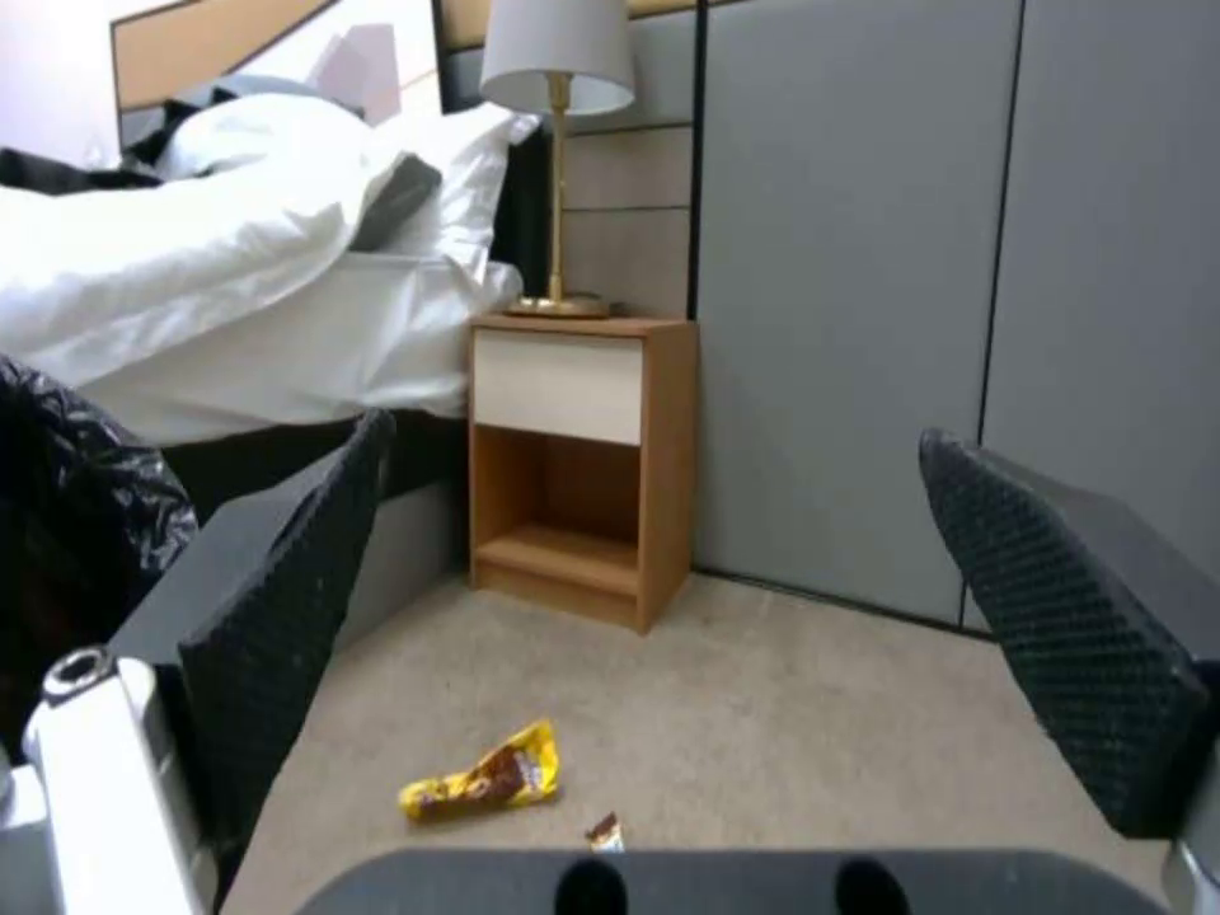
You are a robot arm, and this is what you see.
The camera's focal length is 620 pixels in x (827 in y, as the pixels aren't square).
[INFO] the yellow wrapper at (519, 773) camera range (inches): 29.2
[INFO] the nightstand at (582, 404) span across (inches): 18.1
